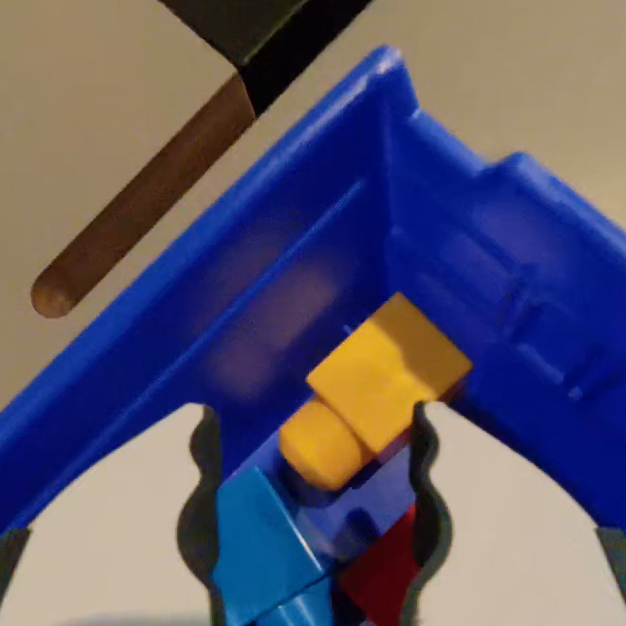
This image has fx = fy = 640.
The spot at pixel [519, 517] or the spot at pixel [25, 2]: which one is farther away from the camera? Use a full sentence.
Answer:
Comparing the spot at pixel [519, 517] with the spot at pixel [25, 2], the object at greater depth is the spot at pixel [25, 2].
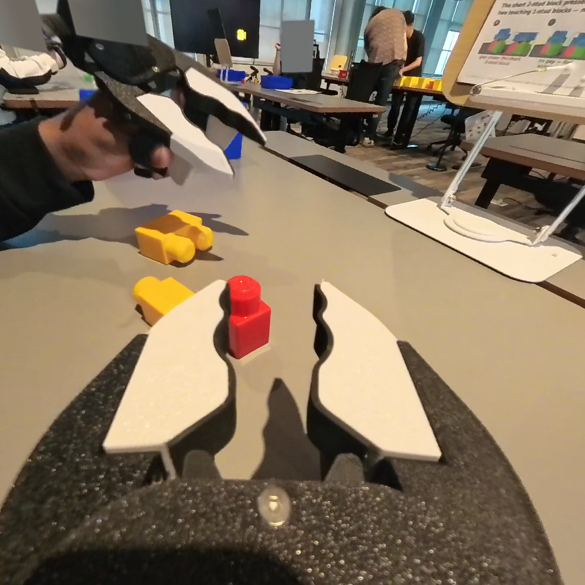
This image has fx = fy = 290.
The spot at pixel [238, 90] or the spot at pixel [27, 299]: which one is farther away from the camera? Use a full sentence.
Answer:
Comparing the spot at pixel [238, 90] with the spot at pixel [27, 299], the object at greater depth is the spot at pixel [238, 90].
